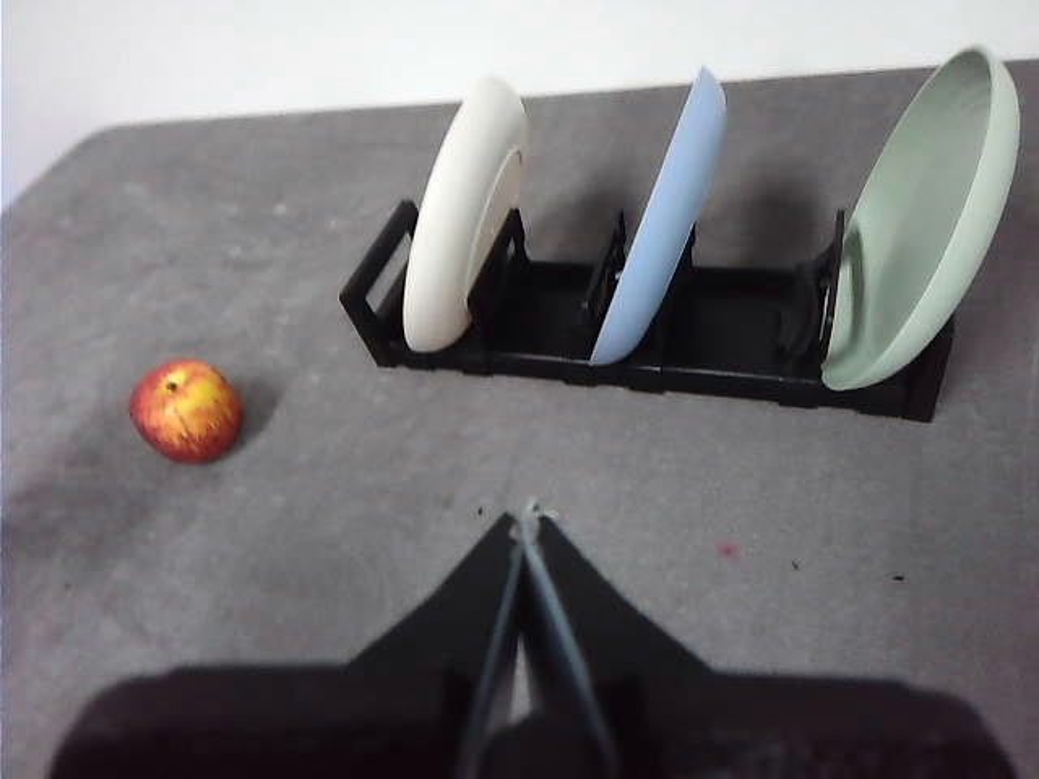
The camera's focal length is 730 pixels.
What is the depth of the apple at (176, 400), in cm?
52.9
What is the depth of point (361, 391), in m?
0.576
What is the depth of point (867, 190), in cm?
50.9
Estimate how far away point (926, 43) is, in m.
0.670
